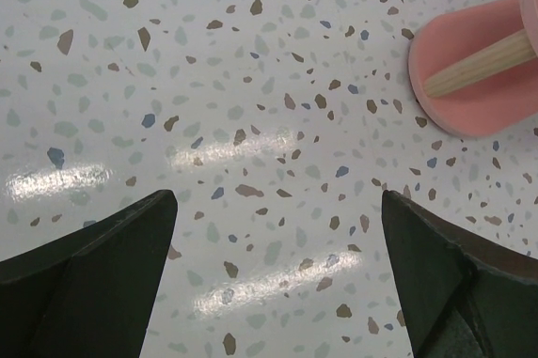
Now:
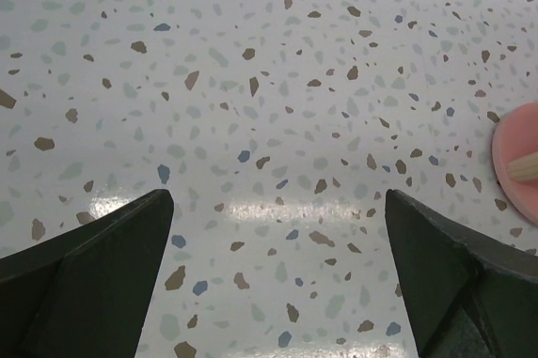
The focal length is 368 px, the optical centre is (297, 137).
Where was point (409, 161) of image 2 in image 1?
[328, 93]
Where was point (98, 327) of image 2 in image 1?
on the gripper
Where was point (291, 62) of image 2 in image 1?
[183, 3]
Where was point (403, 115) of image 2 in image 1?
[317, 45]
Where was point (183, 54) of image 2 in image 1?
[48, 12]
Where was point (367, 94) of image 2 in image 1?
[275, 28]
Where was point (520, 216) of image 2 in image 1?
[439, 129]
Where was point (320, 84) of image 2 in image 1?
[221, 24]
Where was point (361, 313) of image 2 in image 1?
[300, 253]
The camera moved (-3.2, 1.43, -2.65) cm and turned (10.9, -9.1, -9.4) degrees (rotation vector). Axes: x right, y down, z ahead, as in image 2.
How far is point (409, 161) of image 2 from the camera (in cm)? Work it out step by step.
Match in image 1: (328, 93)
Lens distortion: small
With the camera's turn undone = (328, 93) rotated by (-10.9, 9.1, 9.4) degrees = (389, 174)
Parallax in x = 389 - 409 = -20 px
Pixels from centre = 389 - 297 = 92 px
Depth = (focal length · move right - pixels from centre · move ahead) / parallax = (368 · (-3.2) - 92 · (-2.65)) / (-20) = (-1177.6 - (-243.8)) / (-20) = -933.8 / (-20) = 46.7 cm
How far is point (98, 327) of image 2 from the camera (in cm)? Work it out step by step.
Match in image 1: it moves with the camera, so can't triangulate
Depth ≈ 9.3 cm
